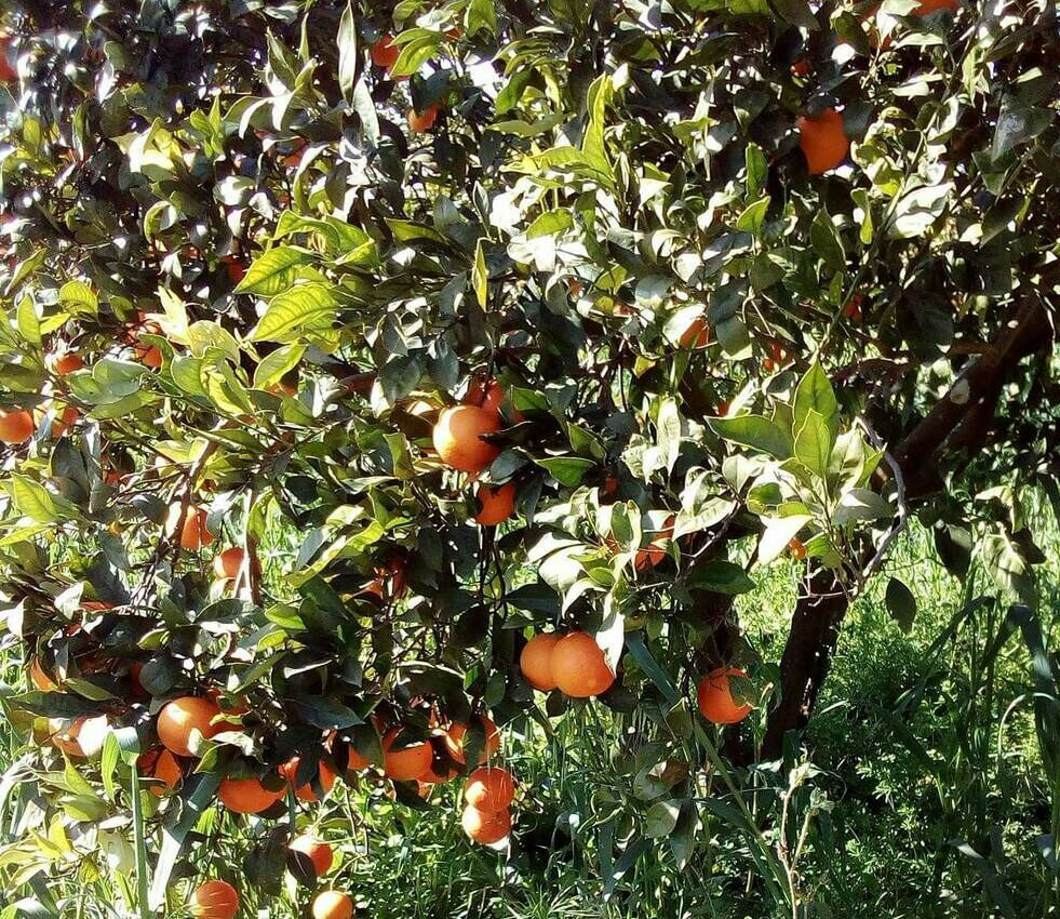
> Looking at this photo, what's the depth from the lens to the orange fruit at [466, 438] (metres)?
1.91m
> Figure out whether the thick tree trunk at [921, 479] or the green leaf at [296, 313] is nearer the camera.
the green leaf
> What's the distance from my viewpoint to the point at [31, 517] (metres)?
1.99m
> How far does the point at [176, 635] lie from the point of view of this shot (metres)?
2.00m
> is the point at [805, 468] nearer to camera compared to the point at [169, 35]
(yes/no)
yes
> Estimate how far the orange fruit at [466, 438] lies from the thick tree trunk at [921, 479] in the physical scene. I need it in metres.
0.95m
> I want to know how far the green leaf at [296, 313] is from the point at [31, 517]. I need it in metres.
0.40m
